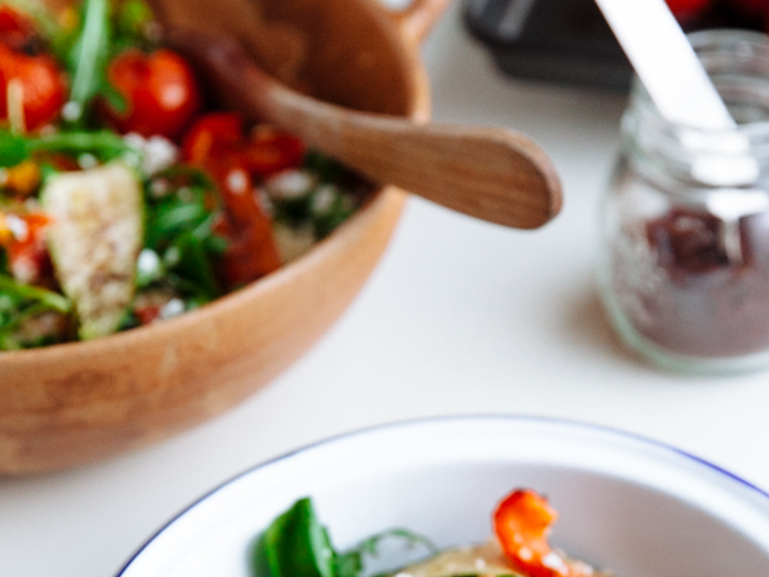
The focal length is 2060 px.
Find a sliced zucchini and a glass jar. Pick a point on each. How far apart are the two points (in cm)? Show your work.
Sliced zucchini: pixel (96, 242), depth ≈ 59.5 cm
Glass jar: pixel (723, 214), depth ≈ 59.0 cm
Offset in the image plane ≈ 18.1 cm
Depth offset = 59.5 − 59.0 = 0.5 cm
Straight-line distance = √(offset in the image plane² + depth offset²) = √(18.1² + 0.5²) = 18.1 cm
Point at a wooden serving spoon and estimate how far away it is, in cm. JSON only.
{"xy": [391, 142], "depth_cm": 57.7}
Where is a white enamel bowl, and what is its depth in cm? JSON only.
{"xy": [452, 497], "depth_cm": 55.2}
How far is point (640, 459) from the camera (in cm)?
54.0
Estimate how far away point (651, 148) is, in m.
0.591
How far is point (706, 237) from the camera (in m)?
0.594
